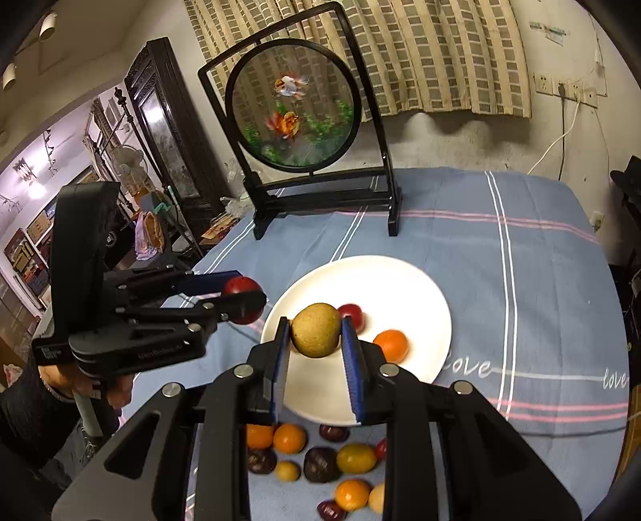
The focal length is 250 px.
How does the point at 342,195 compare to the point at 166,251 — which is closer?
the point at 342,195

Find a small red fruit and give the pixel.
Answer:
(353, 315)

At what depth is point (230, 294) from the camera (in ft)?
0.547

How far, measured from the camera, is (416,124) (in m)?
0.874

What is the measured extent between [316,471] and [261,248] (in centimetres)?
47.6

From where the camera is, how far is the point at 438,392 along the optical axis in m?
0.065

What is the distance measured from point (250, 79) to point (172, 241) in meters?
2.181

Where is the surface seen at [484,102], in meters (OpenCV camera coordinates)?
(0.556, -0.531, 0.551)

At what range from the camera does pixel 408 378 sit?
6.8 centimetres

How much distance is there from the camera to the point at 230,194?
1604 mm

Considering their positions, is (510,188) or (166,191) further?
(166,191)

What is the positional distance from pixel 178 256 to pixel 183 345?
7.256 ft

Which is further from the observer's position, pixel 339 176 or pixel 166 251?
pixel 166 251

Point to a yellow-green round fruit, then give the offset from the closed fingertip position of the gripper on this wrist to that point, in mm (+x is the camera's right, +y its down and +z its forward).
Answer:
(315, 331), offset (-2, -6, -23)

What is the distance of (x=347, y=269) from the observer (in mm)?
394

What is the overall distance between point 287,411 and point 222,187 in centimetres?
162.8

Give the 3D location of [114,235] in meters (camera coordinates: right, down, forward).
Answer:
(-3.580, -0.471, 3.240)

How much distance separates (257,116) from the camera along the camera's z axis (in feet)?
1.479

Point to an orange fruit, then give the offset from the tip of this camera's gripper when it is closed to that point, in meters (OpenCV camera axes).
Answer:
(392, 344), offset (0.083, 0.056, 0.130)

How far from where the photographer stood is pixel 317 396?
0.271m
